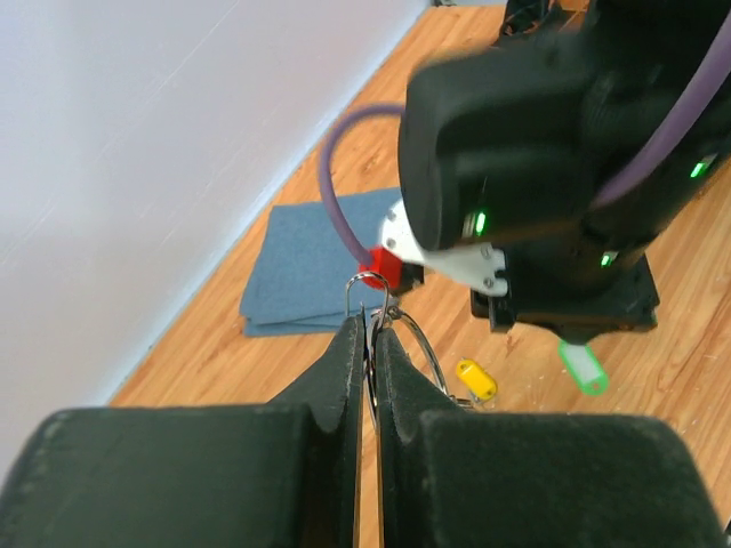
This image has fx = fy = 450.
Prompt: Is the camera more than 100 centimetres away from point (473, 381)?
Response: no

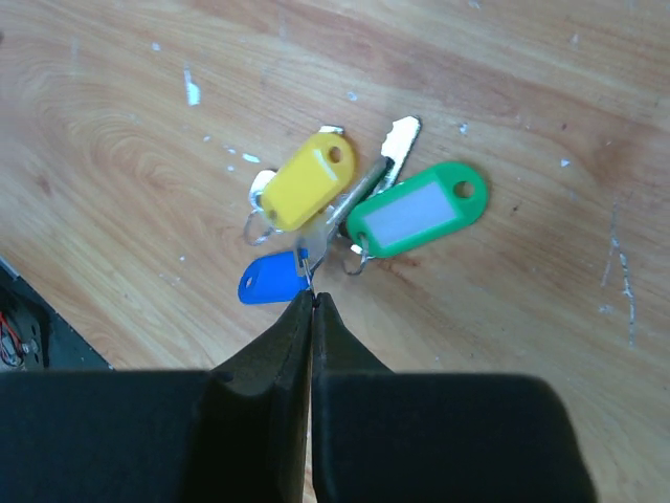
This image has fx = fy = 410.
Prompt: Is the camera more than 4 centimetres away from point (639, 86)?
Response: yes

